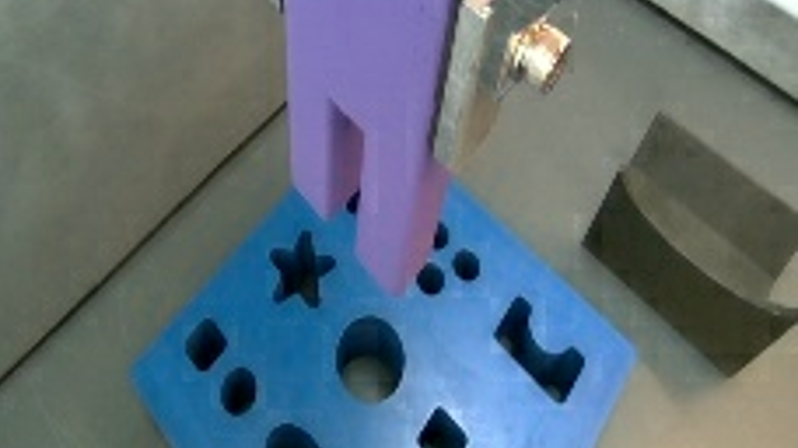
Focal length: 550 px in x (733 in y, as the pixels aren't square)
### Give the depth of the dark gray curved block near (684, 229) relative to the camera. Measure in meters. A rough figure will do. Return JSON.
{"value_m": 0.43}

